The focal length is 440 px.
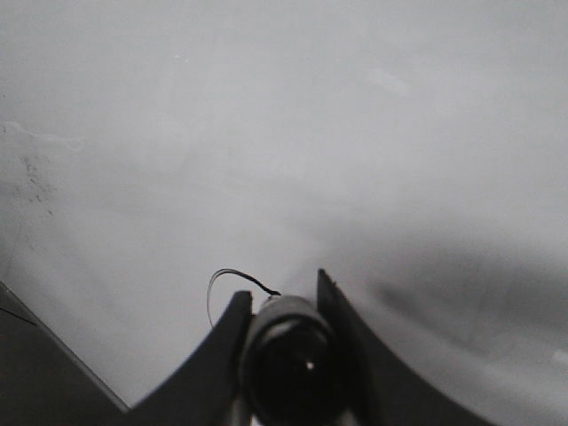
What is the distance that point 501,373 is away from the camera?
0.475 feet

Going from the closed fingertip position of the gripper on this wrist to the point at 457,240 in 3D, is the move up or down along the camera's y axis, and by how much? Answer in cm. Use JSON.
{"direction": "up", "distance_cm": 2.0}

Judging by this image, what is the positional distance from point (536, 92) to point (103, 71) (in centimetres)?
20.6

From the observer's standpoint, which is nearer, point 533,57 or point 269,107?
point 533,57

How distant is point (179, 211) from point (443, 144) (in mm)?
157

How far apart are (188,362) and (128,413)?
15mm

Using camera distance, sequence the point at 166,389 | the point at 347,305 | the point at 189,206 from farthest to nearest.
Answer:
the point at 189,206 → the point at 347,305 → the point at 166,389

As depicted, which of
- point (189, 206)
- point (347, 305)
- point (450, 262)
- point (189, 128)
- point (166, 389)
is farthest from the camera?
point (189, 206)

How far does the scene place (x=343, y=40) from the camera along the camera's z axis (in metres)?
0.136

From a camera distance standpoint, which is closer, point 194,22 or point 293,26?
point 293,26

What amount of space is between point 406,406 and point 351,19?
0.352ft

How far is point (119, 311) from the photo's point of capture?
373 mm

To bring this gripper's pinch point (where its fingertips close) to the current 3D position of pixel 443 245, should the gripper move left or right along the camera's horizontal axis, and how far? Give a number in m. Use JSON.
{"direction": "right", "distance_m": 0.049}

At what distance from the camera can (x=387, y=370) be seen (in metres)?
0.076

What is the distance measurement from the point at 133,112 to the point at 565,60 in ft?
0.638

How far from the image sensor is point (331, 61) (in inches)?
5.57

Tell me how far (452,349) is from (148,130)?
174 millimetres

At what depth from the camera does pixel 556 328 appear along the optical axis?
4.95 inches

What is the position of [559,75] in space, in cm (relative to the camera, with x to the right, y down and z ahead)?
(6.5, -2.9, 10.2)

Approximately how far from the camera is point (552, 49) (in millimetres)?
101

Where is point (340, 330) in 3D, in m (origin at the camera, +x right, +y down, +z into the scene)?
(0.013, 0.028, 0.094)

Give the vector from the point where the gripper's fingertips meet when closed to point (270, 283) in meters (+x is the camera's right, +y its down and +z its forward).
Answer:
(-0.008, 0.008, 0.099)

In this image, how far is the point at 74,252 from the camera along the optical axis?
383mm

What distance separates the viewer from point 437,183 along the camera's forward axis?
0.134 m

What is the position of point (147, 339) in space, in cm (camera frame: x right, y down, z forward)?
(-10.8, 11.1, 35.6)

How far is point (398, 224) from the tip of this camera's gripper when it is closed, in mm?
55

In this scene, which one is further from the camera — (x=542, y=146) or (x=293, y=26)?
(x=293, y=26)
